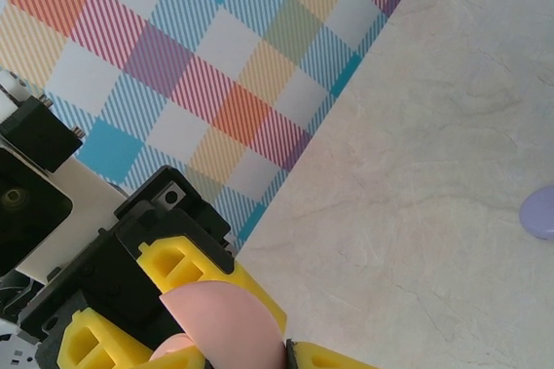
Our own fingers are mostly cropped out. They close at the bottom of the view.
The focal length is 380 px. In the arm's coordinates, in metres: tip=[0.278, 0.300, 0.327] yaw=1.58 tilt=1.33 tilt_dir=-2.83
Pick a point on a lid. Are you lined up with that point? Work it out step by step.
Lid: at (229, 336)
Where the gripper would land, going straight down: (248, 363)
Gap right in the image ≈ 0.007 m (as if seen from straight overhead; perspective puts the point's pixel left of the landing spot)
Gap up in the image ≈ 0.001 m
Image right, in the arm's axes = (cos(yaw), sin(yaw)) = (cos(1.58), sin(1.58)) = (-0.009, 1.000)
Image up, in the arm's axes = (-sin(yaw), cos(yaw)) = (-1.000, -0.009)
Move = gap right × image right + gap up × image up = 0.007 × (-0.009, 1.000) + 0.001 × (-1.000, -0.009) = (-0.001, 0.007) m
New position = tip + move = (0.278, 0.300) + (-0.001, 0.007) = (0.277, 0.307) m
Length of the move = √((-0.001)² + 0.007²) = 0.007 m
Lined up (within 0.02 m)? 0.007 < 0.02, so yes
